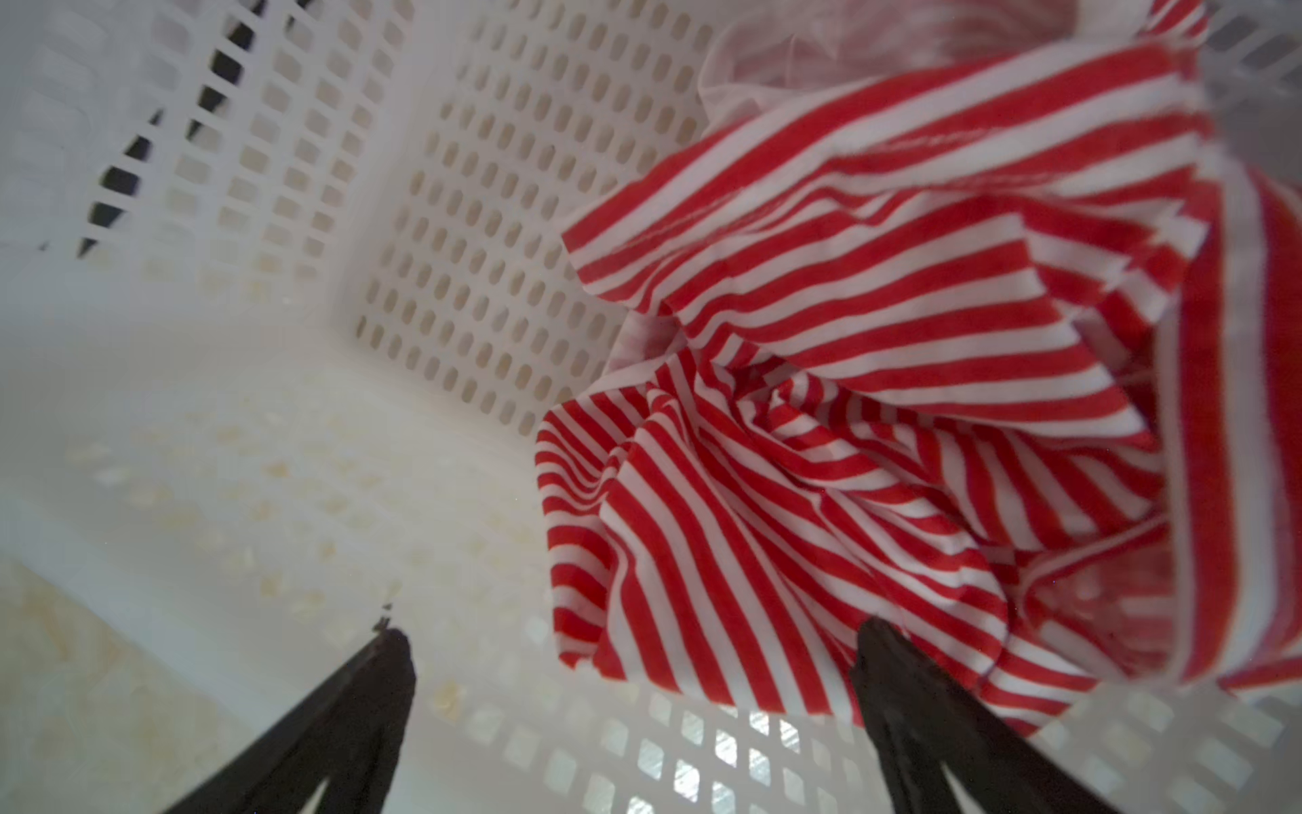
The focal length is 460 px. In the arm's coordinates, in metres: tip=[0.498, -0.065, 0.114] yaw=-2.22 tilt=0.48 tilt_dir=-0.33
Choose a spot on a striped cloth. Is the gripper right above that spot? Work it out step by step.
Striped cloth: at (942, 450)
Where the gripper would land: (633, 635)
Gap right in the image ≈ 0.071 m
Gap up in the image ≈ 0.037 m
Image right, in the arm's axes = (cos(yaw), sin(yaw)) = (cos(-2.22), sin(-2.22)) = (-0.605, -0.797)
Image up, in the arm's axes = (-sin(yaw), cos(yaw)) = (0.797, -0.605)
Move = gap right × image right + gap up × image up = 0.071 × (-0.605, -0.797) + 0.037 × (0.797, -0.605) = (-0.013, -0.079) m
Target = tip + move = (0.498, -0.065) + (-0.013, -0.079) = (0.485, -0.144) m
Distance to move = √((-0.013)² + (-0.079)²) = 0.080 m
Lined up (within 0.02 m)? 0.080 ≥ 0.02, so no
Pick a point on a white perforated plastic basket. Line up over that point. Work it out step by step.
White perforated plastic basket: at (287, 371)
Where the gripper would land: (633, 635)
Gap right in the image ≈ -0.146 m
Gap up in the image ≈ 0.055 m
Image right, in the arm's axes = (cos(yaw), sin(yaw)) = (cos(-2.22), sin(-2.22)) = (-0.605, -0.797)
Image up, in the arm's axes = (-sin(yaw), cos(yaw)) = (0.797, -0.605)
Move = gap right × image right + gap up × image up = -0.146 × (-0.605, -0.797) + 0.055 × (0.797, -0.605) = (0.132, 0.083) m
Target = tip + move = (0.498, -0.065) + (0.132, 0.083) = (0.630, 0.018) m
Distance to move = √(0.132² + 0.083²) = 0.156 m
Lined up already (within 0.02 m)? 0.156 ≥ 0.02, so no
